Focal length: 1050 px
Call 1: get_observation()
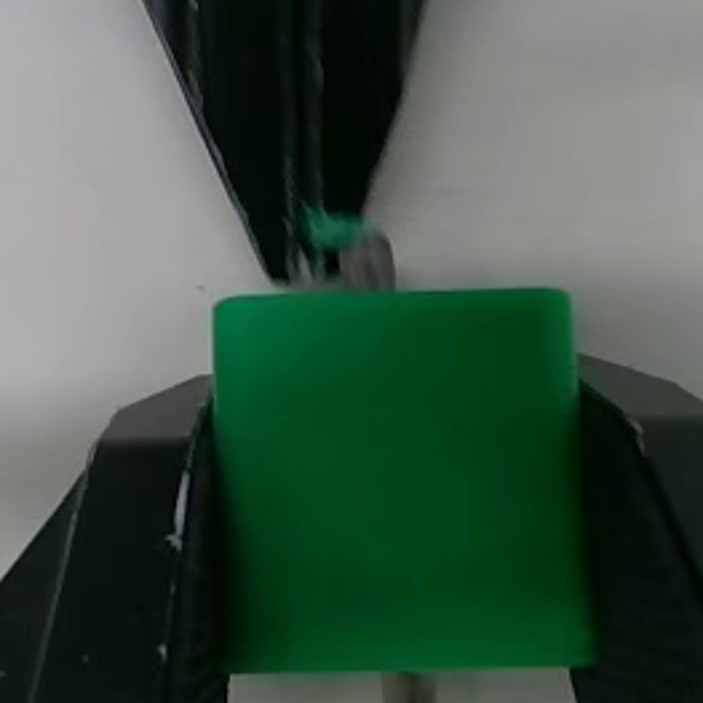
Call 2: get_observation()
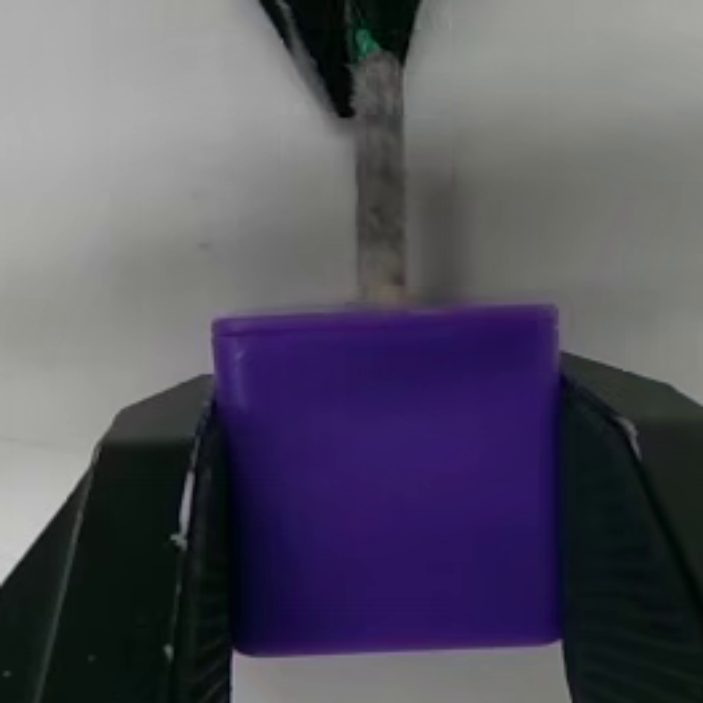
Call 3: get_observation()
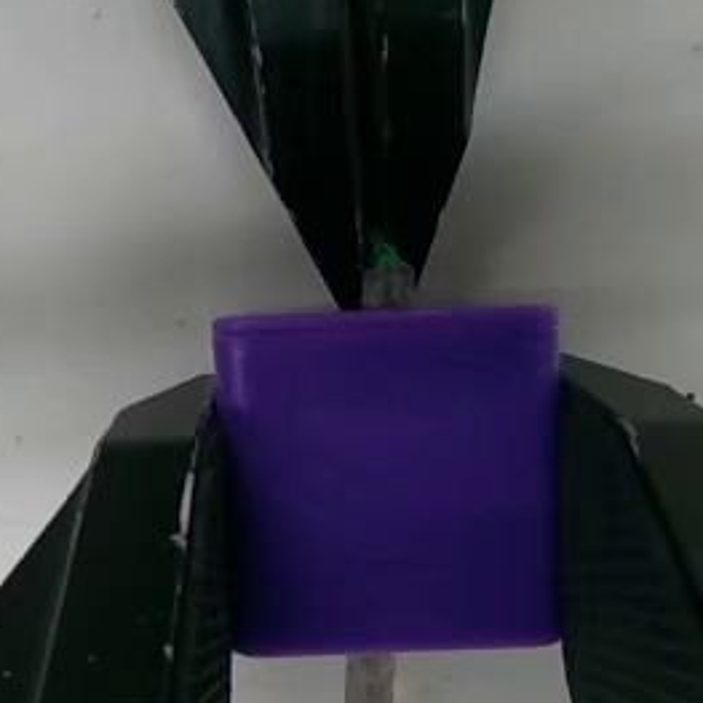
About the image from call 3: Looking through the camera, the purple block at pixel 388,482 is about 0.08 m away.
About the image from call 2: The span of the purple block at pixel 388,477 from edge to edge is 0.03 m.
